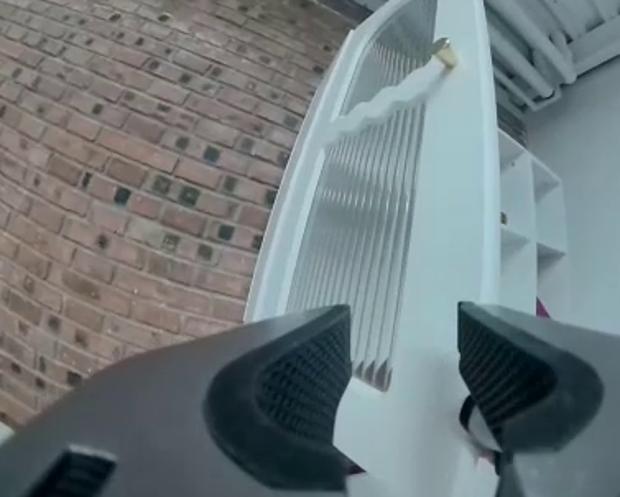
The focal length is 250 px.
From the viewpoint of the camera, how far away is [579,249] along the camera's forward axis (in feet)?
2.410

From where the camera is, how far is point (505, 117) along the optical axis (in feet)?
3.286

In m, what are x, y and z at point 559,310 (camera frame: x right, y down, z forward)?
(0.840, 0.286, 0.605)

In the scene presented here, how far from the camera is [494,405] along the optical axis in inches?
2.49

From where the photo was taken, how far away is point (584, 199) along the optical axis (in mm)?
710

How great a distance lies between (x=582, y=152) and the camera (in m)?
0.698

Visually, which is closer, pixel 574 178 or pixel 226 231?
pixel 226 231

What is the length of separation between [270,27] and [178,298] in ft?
2.822

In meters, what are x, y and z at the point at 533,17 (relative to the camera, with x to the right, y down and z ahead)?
(1.143, -1.260, 0.596)

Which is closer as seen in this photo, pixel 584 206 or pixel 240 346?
pixel 240 346

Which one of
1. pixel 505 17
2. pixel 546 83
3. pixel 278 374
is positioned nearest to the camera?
pixel 278 374

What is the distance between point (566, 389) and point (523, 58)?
141.0 cm

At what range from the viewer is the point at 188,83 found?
2.029 feet

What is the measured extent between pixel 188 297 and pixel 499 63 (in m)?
1.564

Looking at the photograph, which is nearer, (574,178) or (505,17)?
(505,17)

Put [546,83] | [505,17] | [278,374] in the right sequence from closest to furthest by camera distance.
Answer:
[278,374]
[505,17]
[546,83]

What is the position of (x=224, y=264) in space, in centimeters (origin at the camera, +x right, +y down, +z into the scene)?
(-20.9, 4.1, 64.6)

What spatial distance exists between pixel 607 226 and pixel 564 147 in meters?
0.536

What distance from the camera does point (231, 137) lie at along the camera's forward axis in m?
0.651

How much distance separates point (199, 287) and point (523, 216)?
3.035 ft

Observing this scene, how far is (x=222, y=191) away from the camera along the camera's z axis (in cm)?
64.7

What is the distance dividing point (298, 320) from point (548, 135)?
171.6cm

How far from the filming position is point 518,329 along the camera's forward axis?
5.6cm
